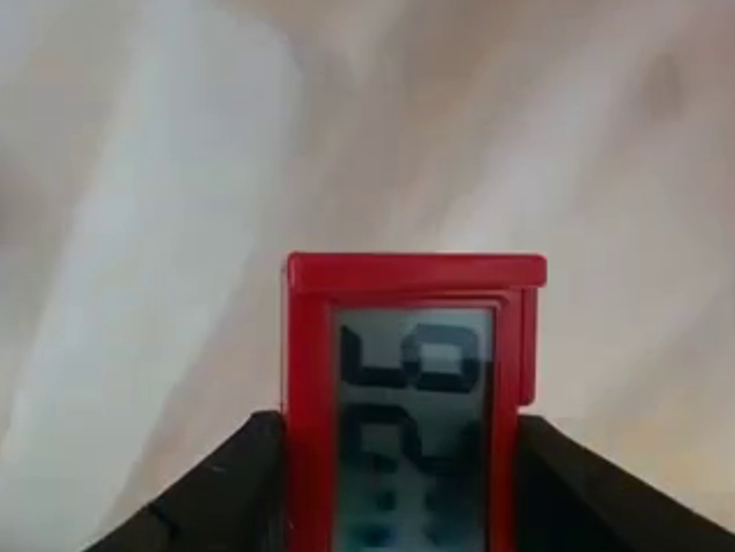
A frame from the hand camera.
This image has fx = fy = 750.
Which object, the small red rectangular timer at (411, 476) or pixel (483, 228), has more distance to the camera?
Answer:
Pixel (483, 228).
What is the true 3D distance from pixel (518, 8) to pixel (397, 293)? In mm, please.
Answer:
approx 80 millimeters
If I'm looking through this camera, how far away is pixel (518, 8)? In mm, please.
Answer:
152 millimeters.
In this picture, how far from the camera is pixel (397, 293)? In mm, please.
Answer:
98 millimeters, roughly.
What's the straight distance from pixel (483, 228) over to pixel (212, 397)? In mm, please.
Answer:
Just about 97 millimeters.
